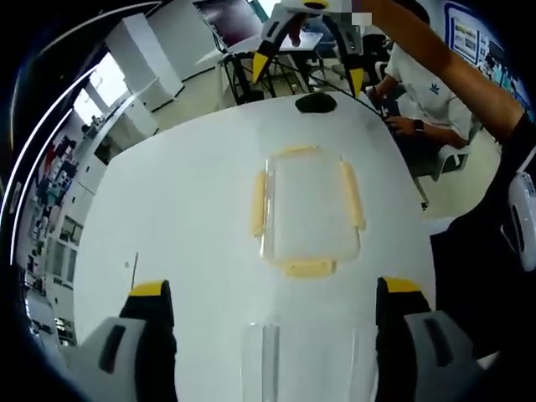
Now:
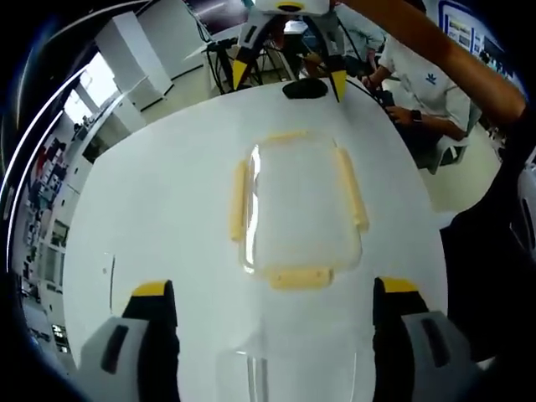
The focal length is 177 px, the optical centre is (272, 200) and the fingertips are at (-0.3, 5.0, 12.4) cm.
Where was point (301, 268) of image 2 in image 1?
[310, 260]
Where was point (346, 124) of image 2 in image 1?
[351, 139]
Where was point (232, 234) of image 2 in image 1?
[253, 231]
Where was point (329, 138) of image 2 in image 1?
[336, 152]
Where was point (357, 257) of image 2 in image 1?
[356, 251]
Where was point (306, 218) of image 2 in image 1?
[314, 219]
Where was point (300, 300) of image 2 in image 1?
[309, 286]
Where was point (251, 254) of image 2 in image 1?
[269, 247]
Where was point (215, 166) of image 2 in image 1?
[236, 173]
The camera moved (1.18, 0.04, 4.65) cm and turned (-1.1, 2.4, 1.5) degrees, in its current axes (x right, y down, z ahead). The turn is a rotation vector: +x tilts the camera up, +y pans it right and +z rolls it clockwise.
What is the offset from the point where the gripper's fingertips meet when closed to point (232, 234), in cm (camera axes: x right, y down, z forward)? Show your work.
In image 1: (253, 231)
Lens distortion: too large to triangulate
Estimated depth ≈ 20.8 cm
Right of the camera = (x − centre x) × depth ÷ focal length = (232 − 272) × 20.8 ÷ 177 = -4.7 cm
Down from the camera = (y − centre y) × depth ÷ focal length = (234 − 200) × 20.8 ÷ 177 = 4.0 cm
Offset = (right, down, depth) − fingertips = (-4.7, 4.0, 20.8) − (-0.3, 5.0, 12.4) = (-4.4, -1.0, 8.4) cm
If I closed now, would that point be between the fingertips? no
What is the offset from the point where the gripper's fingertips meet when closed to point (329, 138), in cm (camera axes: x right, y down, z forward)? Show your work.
In image 1: (336, 152)
Lens distortion: small
Without the rotation = (336, 152) rotated by (1.1, -2.4, -1.5) degrees = (327, 147)
Shift in y = 147 − 138 = 9 px, too small to triangulate
Estimated depth ≈ 25.6 cm
Right of the camera ≈ 9.0 cm
Down from the camera ≈ -9.7 cm
Offset = (right, down, depth) − fingertips = (9.0, -9.7, 25.6) − (-0.3, 5.0, 12.4) = (9.3, -14.7, 13.2) cm
If I closed now, would that point be between the fingertips? no
